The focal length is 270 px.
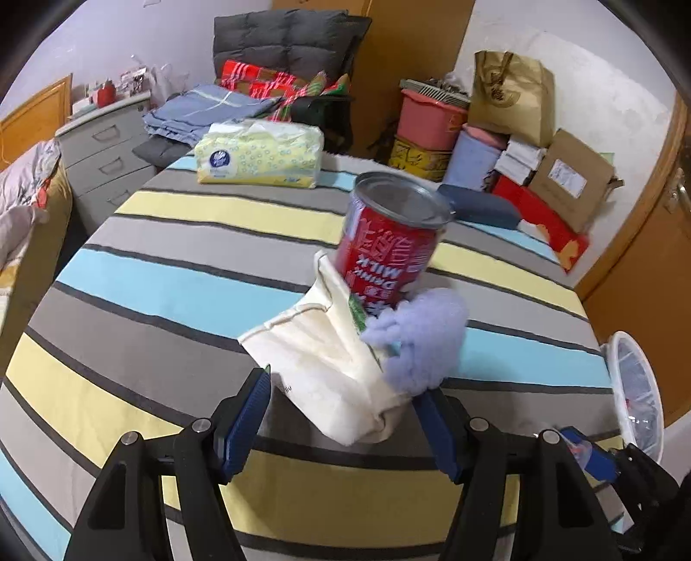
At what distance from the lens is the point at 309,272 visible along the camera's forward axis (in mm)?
188

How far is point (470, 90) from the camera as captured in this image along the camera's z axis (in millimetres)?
707

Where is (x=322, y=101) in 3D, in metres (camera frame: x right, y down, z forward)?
(-0.046, -0.458, 0.474)

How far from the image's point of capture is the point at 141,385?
0.11 m

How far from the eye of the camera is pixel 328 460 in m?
0.11

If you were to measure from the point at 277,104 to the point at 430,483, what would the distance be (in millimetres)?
714

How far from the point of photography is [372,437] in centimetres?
10.5

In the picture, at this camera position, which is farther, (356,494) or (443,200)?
(443,200)

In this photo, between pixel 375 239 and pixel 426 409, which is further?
pixel 375 239

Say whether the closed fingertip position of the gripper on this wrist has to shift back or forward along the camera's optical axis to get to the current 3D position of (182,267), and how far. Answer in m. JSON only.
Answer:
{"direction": "forward", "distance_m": 0.037}

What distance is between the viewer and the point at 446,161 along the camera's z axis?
878mm

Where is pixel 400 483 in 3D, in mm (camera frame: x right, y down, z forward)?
(29, 91, 110)

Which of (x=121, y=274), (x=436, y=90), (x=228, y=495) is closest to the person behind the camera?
(x=228, y=495)

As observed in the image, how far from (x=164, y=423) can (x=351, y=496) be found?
10.0 cm

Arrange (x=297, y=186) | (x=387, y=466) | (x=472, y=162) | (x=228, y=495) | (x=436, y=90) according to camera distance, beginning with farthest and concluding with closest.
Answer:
(x=472, y=162)
(x=436, y=90)
(x=297, y=186)
(x=387, y=466)
(x=228, y=495)

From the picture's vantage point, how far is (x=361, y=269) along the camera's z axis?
0.425 ft

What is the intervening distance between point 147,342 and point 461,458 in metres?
0.17

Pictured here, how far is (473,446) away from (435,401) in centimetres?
2.4

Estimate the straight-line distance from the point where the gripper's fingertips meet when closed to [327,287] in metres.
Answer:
0.04

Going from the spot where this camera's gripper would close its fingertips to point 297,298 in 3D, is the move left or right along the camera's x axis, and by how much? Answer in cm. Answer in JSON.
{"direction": "left", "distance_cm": 2.9}

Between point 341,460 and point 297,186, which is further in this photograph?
point 297,186

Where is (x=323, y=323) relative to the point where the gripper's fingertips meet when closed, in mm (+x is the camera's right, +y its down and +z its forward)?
(-10, -24, 8)

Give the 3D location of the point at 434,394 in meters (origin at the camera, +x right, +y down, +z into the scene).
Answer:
(0.035, 0.035, 0.093)

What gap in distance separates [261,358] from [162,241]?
0.468 feet

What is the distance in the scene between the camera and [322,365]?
124 mm

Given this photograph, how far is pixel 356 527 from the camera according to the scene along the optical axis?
9.2 cm

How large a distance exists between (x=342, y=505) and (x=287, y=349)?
8.4 cm
